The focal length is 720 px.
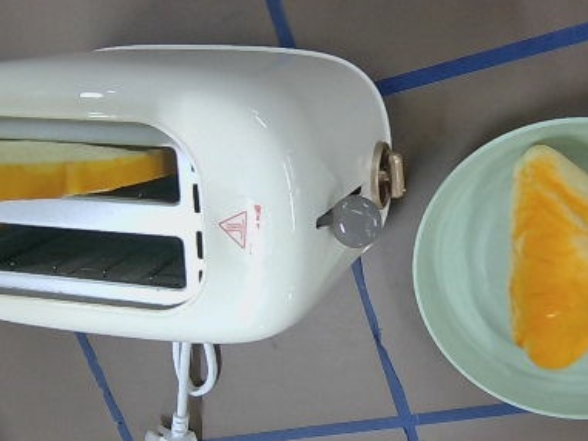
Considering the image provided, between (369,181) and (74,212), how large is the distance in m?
0.14

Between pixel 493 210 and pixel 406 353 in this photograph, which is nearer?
pixel 493 210

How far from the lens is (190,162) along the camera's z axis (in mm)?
323

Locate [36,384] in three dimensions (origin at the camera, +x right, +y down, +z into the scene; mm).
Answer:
(-218, 140, 637)

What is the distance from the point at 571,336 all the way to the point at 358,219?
7.23 inches

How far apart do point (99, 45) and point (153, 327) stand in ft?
0.77

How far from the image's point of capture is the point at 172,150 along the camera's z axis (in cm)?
34.8

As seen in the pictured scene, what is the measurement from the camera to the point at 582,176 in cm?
39.6

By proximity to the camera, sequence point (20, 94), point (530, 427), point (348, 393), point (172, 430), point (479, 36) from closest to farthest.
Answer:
point (20, 94) < point (479, 36) < point (530, 427) < point (348, 393) < point (172, 430)

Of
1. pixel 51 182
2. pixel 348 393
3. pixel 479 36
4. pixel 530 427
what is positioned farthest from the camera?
pixel 348 393

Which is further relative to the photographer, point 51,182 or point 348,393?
point 348,393

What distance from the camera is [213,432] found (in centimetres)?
58.8

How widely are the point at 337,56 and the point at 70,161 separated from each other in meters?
0.21

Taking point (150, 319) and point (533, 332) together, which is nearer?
point (150, 319)

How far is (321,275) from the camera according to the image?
1.075ft

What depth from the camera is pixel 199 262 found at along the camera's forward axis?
336mm

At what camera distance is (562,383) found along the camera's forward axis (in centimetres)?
45.9

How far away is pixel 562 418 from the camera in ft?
1.57

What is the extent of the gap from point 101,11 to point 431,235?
26.3 cm

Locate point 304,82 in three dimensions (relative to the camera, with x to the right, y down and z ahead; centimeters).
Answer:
(0.5, -6.7, 35.0)

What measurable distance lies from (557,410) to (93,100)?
33.9cm

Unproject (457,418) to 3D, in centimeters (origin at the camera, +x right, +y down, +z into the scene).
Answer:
(11.8, 14.3, 50.8)

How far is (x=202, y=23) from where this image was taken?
0.47 meters
